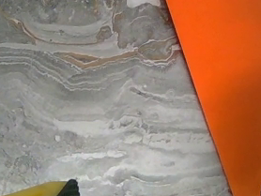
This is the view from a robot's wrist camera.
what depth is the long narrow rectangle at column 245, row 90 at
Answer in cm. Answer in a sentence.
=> From where the picture was taken, the long narrow rectangle at column 245, row 90 is about 22.9 centimeters away.
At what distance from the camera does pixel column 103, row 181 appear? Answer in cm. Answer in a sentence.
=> The range from the camera to pixel column 103, row 181 is 18.4 centimeters.
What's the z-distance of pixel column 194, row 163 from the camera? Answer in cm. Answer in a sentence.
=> Measured from the camera, pixel column 194, row 163 is 21.0 centimeters away.
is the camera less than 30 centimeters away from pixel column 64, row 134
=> Yes.
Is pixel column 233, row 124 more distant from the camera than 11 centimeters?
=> Yes.
